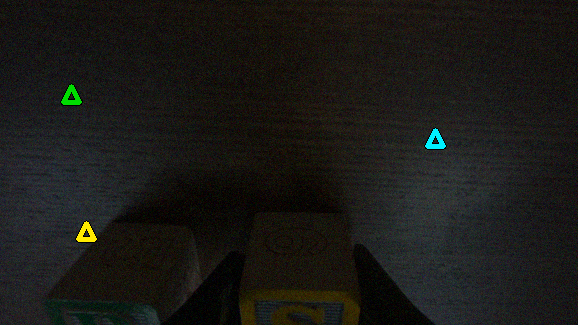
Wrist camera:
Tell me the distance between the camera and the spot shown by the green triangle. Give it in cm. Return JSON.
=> {"estimate_cm": 8.3}
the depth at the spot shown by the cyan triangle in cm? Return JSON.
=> {"estimate_cm": 8.5}
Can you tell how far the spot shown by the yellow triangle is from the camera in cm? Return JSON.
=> {"estimate_cm": 10.5}
